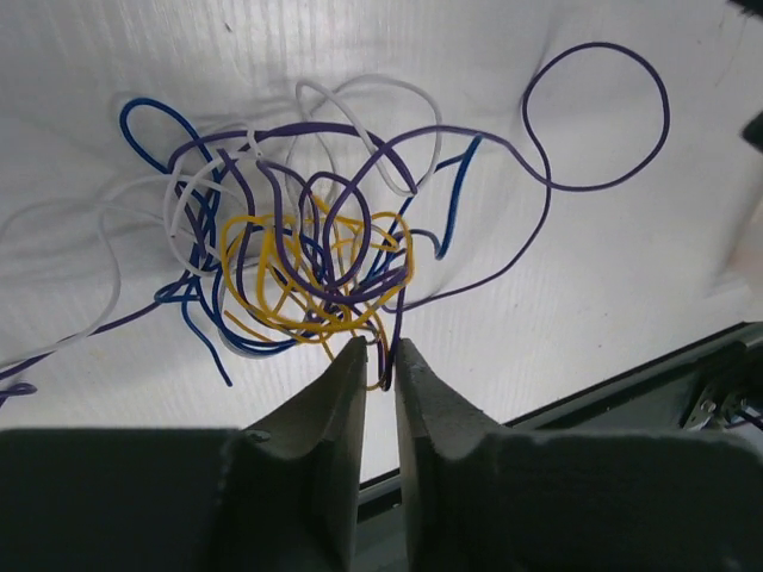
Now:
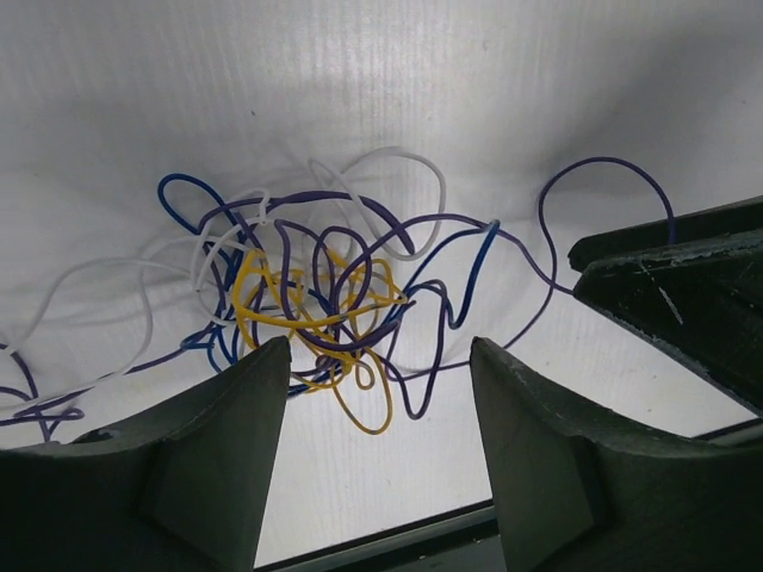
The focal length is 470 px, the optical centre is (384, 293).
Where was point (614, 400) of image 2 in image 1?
[571, 338]
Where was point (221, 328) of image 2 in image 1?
[198, 278]
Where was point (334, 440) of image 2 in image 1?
hidden
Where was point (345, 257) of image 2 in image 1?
[328, 198]
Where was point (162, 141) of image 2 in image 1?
[123, 57]
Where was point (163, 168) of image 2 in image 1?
[125, 91]
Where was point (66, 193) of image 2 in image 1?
[1, 119]
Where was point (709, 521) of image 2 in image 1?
on the gripper
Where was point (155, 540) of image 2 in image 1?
on the gripper
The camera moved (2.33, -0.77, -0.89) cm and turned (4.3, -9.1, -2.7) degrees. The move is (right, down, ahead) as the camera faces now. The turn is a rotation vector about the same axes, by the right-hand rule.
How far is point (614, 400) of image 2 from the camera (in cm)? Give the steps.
Match in image 1: (571, 338)
Lens distortion: small
Corrected for the turn = (571, 338) rotated by (-4.3, 9.1, 2.7) degrees = (663, 391)
Disparity in x = 663 - 614 = 49 px
Pixels from centre = 663 - 384 = 279 px
Depth = (focal length · move right - pixels from centre · move ahead) / disparity = (470 · 2.33 - 279 · (-0.89)) / 49 = (1095.1 - (-248.31)) / 49 = 1343.41 / 49 = 27.4 cm
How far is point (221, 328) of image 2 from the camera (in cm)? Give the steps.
Match in image 1: (198, 278)
Lens distortion: small
Corrected for the turn = (198, 278) rotated by (-4.3, 9.1, 2.7) degrees = (280, 307)
Disparity in x = 280 - 221 = 59 px
Pixels from centre = 280 - 384 = -104 px
Depth = (focal length · move right - pixels from centre · move ahead) / disparity = (470 · 2.33 - (-104) · (-0.89)) / 59 = (1095.1 - 92.56) / 59 = 1002.54 / 59 = 17.0 cm
